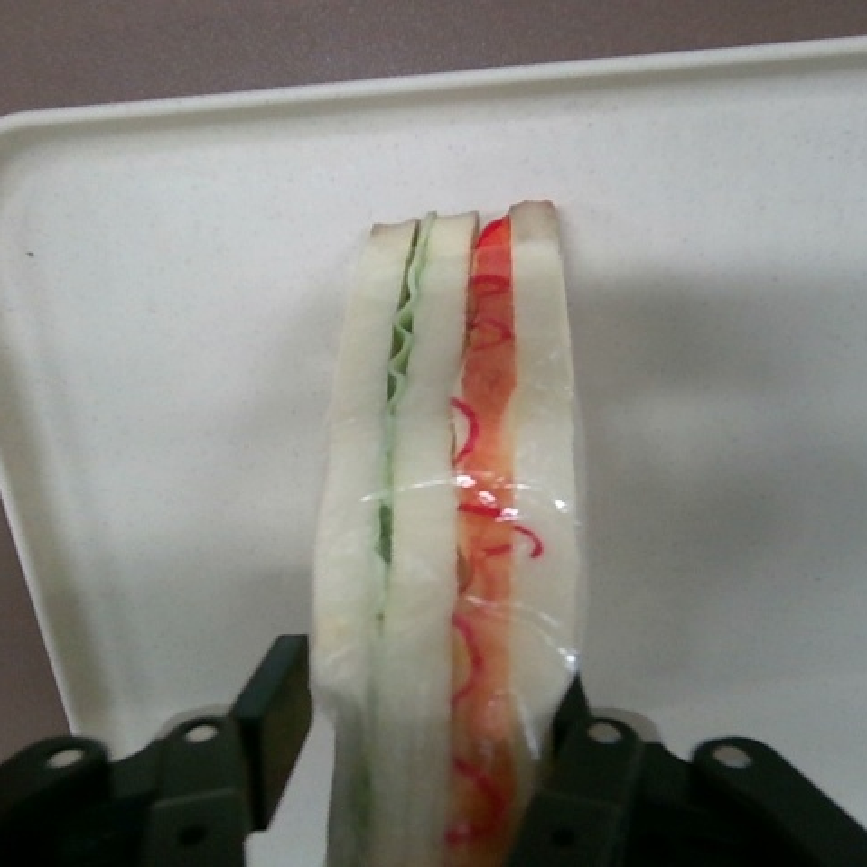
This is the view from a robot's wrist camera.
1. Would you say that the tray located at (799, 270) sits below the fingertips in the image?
No
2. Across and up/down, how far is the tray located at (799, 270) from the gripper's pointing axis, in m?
0.094 m to the right and 0.093 m up
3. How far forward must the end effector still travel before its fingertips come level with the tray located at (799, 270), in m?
Approx. 0.030 m
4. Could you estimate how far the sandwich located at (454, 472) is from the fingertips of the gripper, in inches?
Approx. 2.3 in
